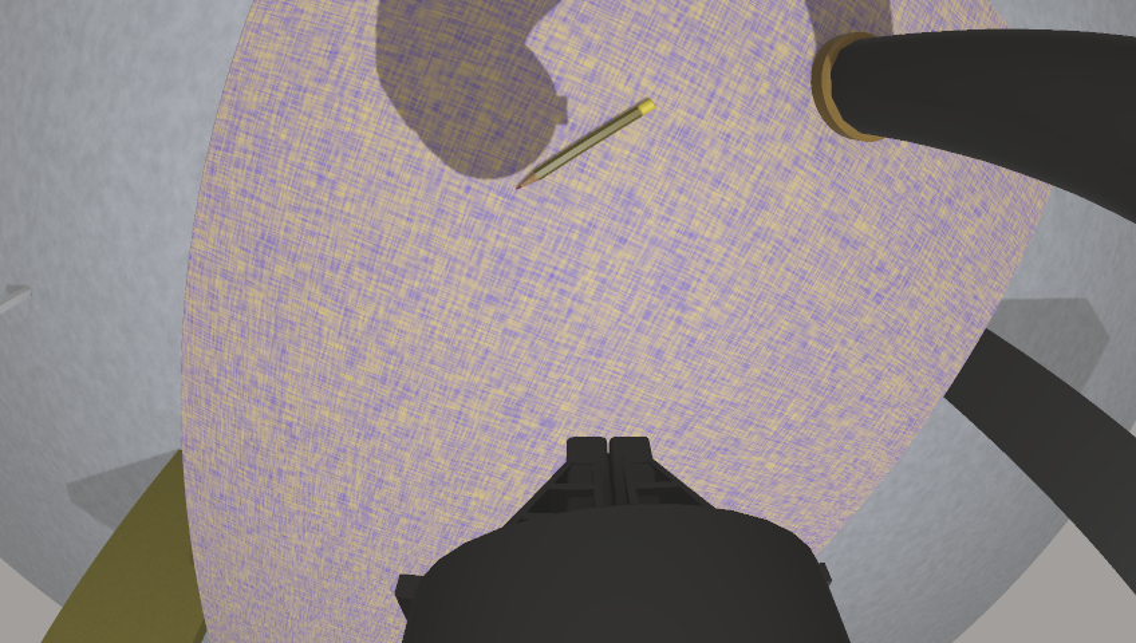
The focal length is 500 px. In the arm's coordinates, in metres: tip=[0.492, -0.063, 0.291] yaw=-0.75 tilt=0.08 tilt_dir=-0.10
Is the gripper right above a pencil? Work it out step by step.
Pencil: pixel (590, 142)
Going straight down, the gripper lands at: (562, 233)
Offset right in the picture ≈ 0.019 m
Offset up in the picture ≈ 0.069 m
Picture right, in the arm's axes = (cos(yaw), sin(yaw)) = (cos(-0.75), sin(-0.75)) = (0.732, -0.682)
Picture up, in the arm's axes = (-sin(yaw), cos(yaw)) = (0.682, 0.732)
Move = offset right × picture right + offset up × picture up = 0.019 × (0.732, -0.682) + 0.069 × (0.682, 0.732) = (0.061, 0.038) m
Goal = tip + move = (0.492, -0.063) + (0.061, 0.038) = (0.553, -0.025) m
Distance to move = √(0.061² + 0.038²) = 0.072 m
Lined up (within 0.02 m)? 0.072 ≥ 0.02, so no
